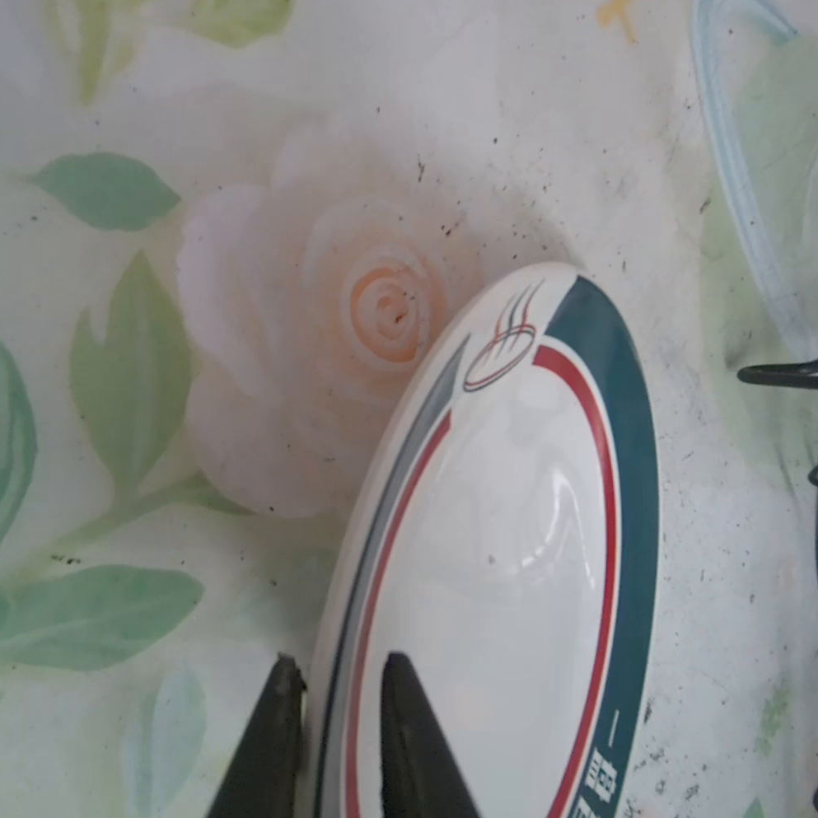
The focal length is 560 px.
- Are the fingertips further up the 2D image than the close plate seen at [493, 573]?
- No.
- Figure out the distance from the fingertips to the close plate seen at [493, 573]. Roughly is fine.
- Approx. 3 in.
